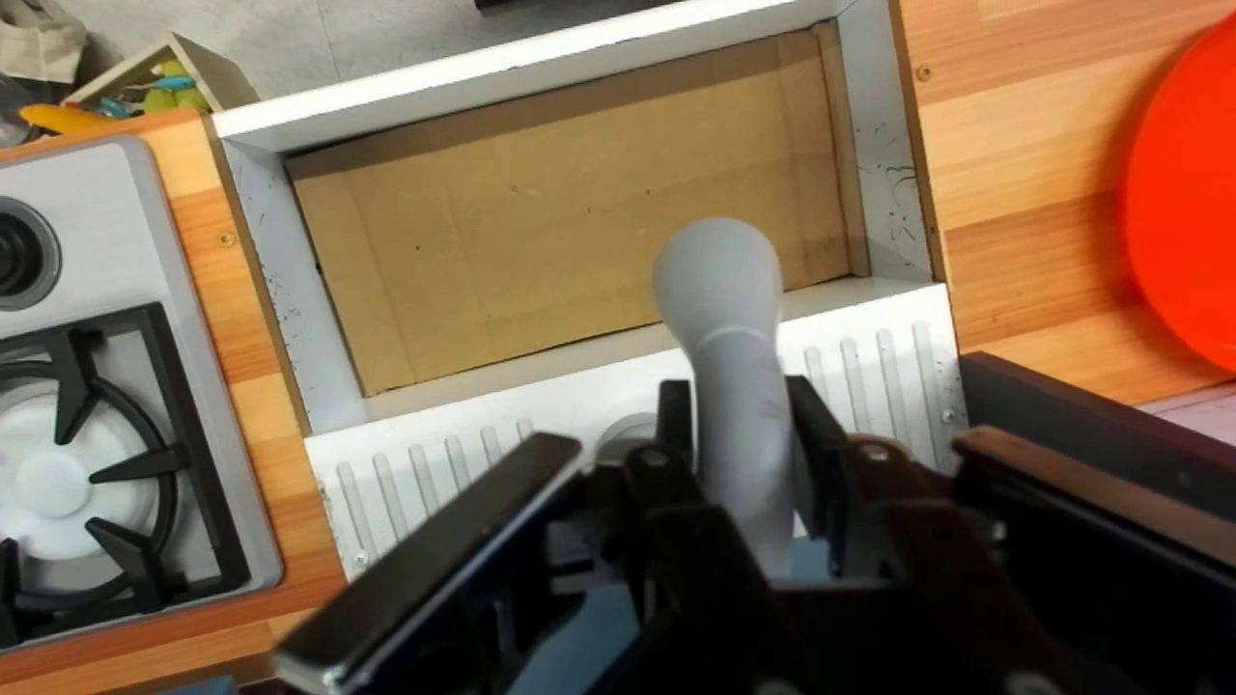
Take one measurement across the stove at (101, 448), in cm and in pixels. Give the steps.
Real size: about 21.2 cm
Edges: (31, 158), (143, 617)
Apparent size = sqrt((143 - 31)^2 + (617 - 158)^2) = 472 px
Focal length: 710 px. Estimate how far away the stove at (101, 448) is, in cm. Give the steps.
Distance from the camera = focal length * real size / apparent size = 710 * 21.2 / 472 = 31.9 cm
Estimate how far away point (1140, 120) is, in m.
0.33
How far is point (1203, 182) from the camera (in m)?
0.33
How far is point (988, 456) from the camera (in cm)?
12.5
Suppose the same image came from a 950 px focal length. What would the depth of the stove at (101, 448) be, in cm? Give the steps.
Distance from the camera = focal length * real size / apparent size = 950 * 21.2 / 472 = 42.7 cm
